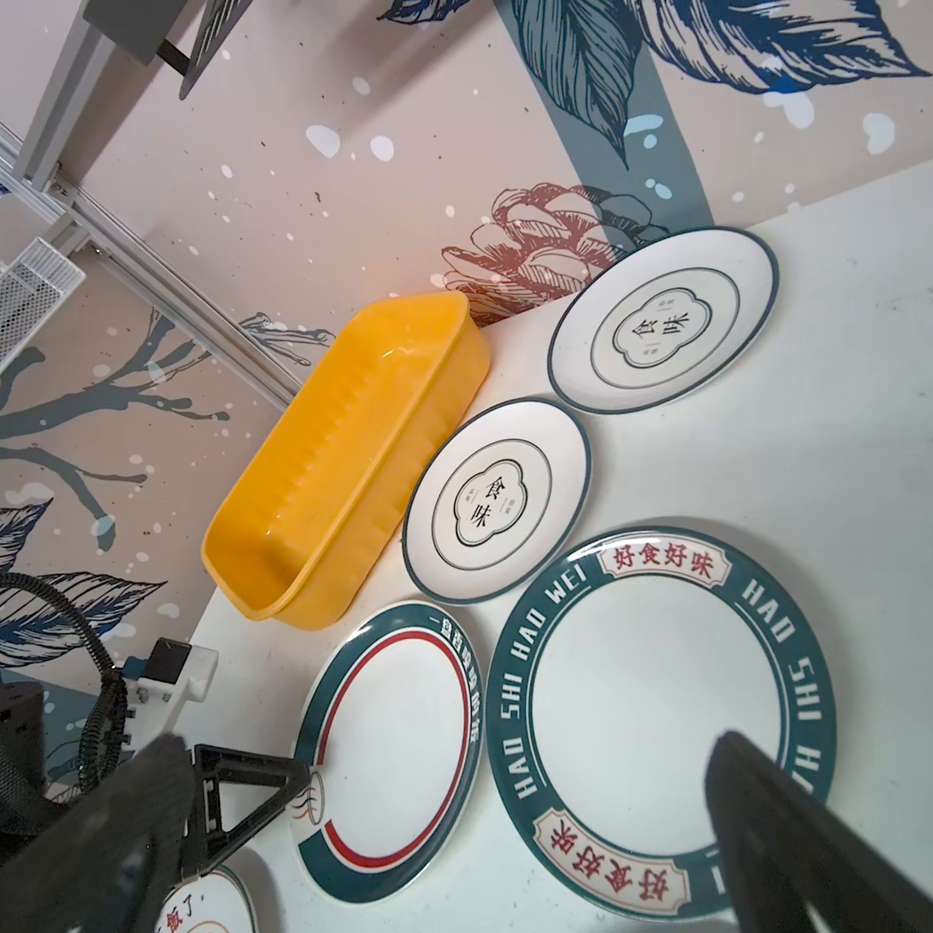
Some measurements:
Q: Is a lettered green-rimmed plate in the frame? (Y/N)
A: Y
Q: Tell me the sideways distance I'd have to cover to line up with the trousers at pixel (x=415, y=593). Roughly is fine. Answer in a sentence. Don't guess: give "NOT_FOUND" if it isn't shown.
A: NOT_FOUND
